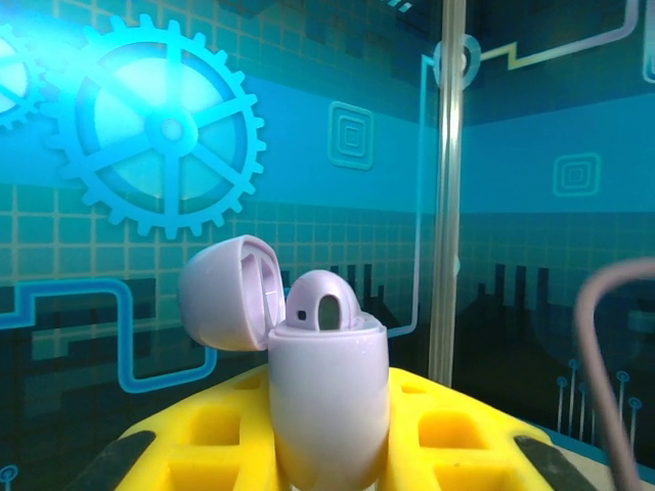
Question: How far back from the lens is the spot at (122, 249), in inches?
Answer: It's about 19.7 inches away.

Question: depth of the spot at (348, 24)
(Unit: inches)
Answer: The camera is 28.5 inches from the spot at (348, 24).

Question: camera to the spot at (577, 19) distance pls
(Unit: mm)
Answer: It's about 706 millimetres away.

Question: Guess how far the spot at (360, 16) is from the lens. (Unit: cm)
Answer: The camera is 74.2 centimetres from the spot at (360, 16).

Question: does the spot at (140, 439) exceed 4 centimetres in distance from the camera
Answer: yes

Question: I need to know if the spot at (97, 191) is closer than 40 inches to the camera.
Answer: yes

